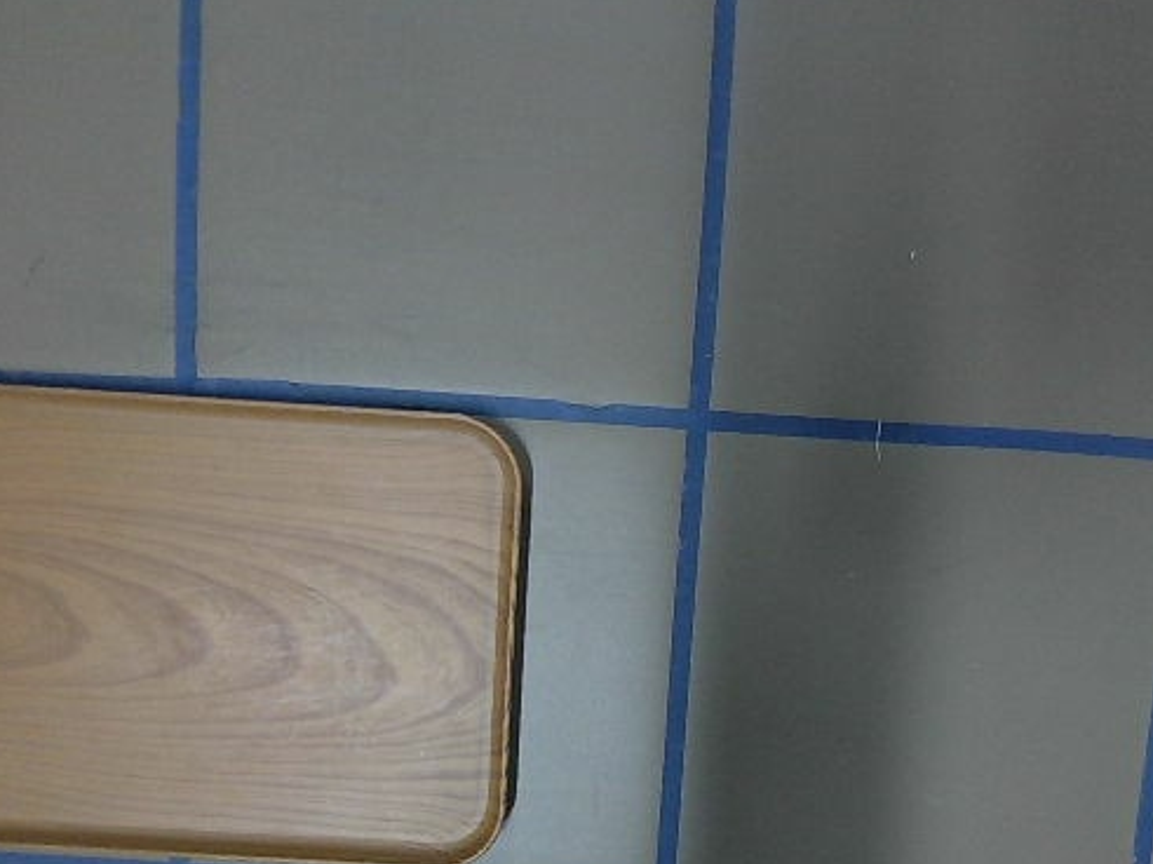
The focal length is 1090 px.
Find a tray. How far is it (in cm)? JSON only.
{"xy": [219, 630], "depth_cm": 52.3}
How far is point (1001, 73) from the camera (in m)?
0.51
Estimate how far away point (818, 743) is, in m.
0.54
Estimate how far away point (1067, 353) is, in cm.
52.0
